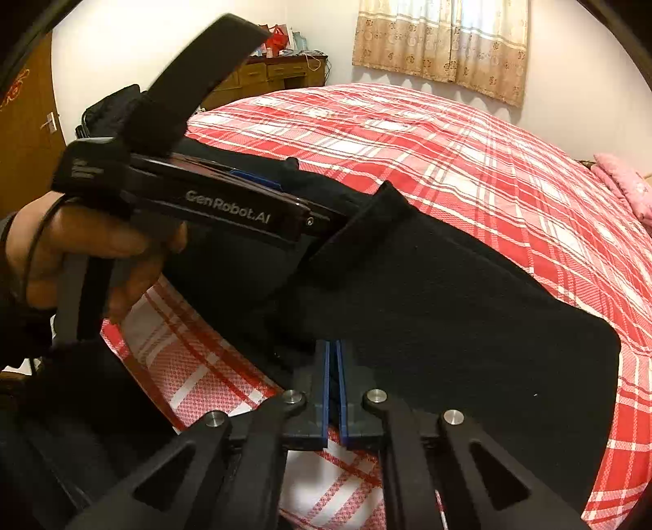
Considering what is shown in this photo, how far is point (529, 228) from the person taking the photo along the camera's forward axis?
19.5cm

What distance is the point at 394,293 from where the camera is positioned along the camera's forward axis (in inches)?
5.36

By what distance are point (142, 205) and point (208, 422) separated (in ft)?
0.261

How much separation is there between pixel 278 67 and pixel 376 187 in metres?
2.041

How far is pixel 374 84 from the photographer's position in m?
0.953

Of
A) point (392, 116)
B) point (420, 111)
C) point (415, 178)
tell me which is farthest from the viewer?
point (420, 111)

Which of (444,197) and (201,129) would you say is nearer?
(444,197)

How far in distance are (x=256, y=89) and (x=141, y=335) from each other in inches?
76.77

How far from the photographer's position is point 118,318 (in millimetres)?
107

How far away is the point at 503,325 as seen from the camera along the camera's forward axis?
0.122 metres

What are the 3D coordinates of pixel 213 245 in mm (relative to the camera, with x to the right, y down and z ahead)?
(-80, -25, 162)

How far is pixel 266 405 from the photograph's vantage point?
0.070 metres

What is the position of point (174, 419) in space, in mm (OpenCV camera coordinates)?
(-88, 79, 108)

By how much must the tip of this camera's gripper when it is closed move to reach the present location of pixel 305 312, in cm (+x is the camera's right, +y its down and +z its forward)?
(-1.3, -2.0, 0.5)

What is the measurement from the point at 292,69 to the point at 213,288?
2246 millimetres

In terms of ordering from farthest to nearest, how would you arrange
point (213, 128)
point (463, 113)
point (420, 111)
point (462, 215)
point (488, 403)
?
point (463, 113) → point (420, 111) → point (213, 128) → point (462, 215) → point (488, 403)

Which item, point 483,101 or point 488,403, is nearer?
point 488,403

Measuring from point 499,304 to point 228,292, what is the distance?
0.556 feet

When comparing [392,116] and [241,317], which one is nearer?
[241,317]

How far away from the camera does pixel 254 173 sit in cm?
21.8

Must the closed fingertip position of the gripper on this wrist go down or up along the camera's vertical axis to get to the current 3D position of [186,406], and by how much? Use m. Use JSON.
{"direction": "down", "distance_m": 0.033}

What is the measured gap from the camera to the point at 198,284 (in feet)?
0.505

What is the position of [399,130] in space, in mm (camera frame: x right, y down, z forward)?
(118, -251, 352)

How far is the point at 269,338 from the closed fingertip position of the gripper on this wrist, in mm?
34

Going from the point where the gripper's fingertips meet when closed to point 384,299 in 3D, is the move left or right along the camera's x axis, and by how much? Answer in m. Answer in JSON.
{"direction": "right", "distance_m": 0.030}

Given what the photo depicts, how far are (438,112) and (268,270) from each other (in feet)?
2.334

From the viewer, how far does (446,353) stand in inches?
4.43
